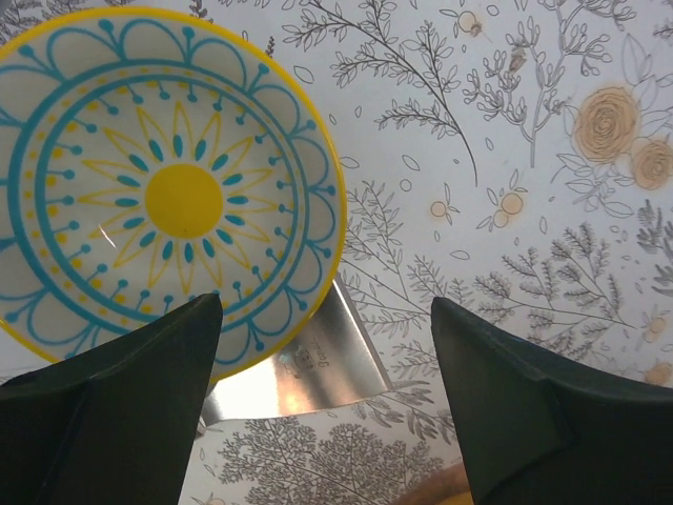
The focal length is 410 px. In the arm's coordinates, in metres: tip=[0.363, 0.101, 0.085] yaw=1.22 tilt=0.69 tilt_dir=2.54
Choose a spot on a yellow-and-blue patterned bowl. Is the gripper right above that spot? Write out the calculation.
Yellow-and-blue patterned bowl: pixel (171, 173)
Where the gripper would land: (324, 306)
Error right in the image ≈ -0.055 m
Error up in the image ≈ 0.047 m
Image right, in the arm's axes = (cos(yaw), sin(yaw)) = (cos(1.22), sin(1.22)) = (0.344, 0.939)
Image up, in the arm's axes = (-sin(yaw), cos(yaw)) = (-0.939, 0.344)
Move = error right × image right + error up × image up = -0.055 × (0.344, 0.939) + 0.047 × (-0.939, 0.344) = (-0.063, -0.035) m
Goal = tip + move = (0.363, 0.101) + (-0.063, -0.035) = (0.300, 0.066) m
Length of the move = √((-0.063)² + (-0.035)²) = 0.072 m
Lined up (within 0.02 m)? 0.072 ≥ 0.02, so no
